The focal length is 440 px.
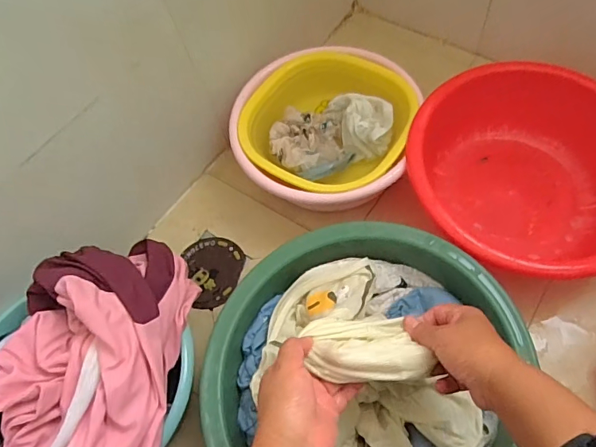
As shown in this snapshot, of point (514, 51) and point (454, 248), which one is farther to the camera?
point (514, 51)

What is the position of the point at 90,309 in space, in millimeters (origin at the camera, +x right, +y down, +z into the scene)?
(-213, 89, 479)

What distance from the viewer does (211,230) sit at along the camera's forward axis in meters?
0.786

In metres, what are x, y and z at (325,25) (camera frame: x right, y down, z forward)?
(0.064, -0.436, 0.974)

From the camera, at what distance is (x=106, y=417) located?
1.553ft

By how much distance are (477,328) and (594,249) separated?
414 millimetres

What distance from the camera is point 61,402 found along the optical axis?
49.1cm

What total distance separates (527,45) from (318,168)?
56.5 cm

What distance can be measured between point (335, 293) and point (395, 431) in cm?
17.2

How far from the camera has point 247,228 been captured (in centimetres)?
77.7

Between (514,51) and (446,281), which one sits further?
(514,51)

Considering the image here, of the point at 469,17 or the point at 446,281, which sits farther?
the point at 469,17

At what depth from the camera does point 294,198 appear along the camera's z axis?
2.189 ft

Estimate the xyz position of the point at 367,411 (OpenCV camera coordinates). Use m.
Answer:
(0.083, 0.223, 0.517)

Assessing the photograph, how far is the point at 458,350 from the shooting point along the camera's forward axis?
0.372 meters

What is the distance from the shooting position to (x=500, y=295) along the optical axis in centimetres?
50.9

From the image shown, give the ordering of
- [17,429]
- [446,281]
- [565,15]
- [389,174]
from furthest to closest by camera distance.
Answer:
1. [565,15]
2. [389,174]
3. [446,281]
4. [17,429]

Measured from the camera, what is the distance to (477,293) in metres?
0.530

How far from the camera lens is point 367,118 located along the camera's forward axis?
707 millimetres

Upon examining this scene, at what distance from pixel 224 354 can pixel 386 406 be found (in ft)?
0.663

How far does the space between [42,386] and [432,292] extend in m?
0.459

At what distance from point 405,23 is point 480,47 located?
0.596 ft

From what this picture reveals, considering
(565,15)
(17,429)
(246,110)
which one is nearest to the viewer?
(17,429)
